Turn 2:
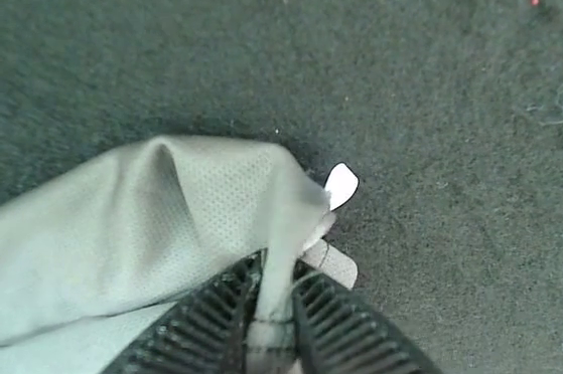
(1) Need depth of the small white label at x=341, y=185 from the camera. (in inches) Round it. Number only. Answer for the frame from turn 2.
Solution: 6
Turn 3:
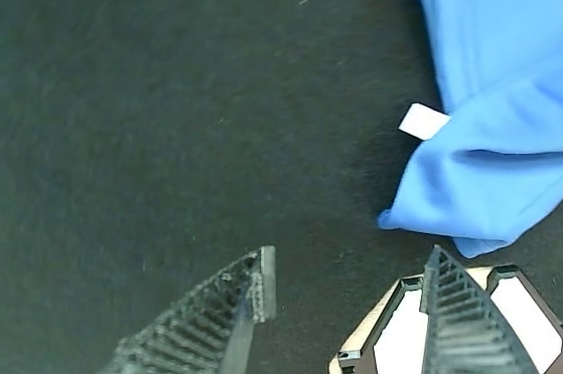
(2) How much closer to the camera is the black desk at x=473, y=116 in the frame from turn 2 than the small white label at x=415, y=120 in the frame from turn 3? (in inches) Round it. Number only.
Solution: 3
